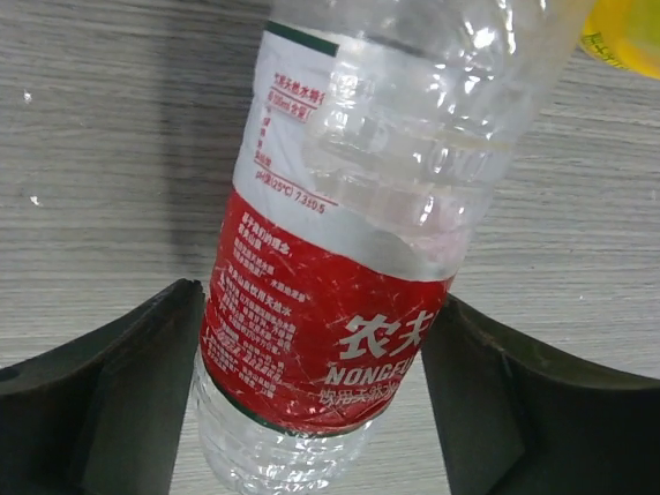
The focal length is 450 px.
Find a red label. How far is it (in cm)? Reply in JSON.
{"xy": [313, 336], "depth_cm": 10.2}
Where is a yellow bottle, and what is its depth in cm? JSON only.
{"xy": [636, 22], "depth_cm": 10.8}
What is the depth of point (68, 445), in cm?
6.9
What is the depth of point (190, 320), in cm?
13.6
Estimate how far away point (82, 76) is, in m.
0.12
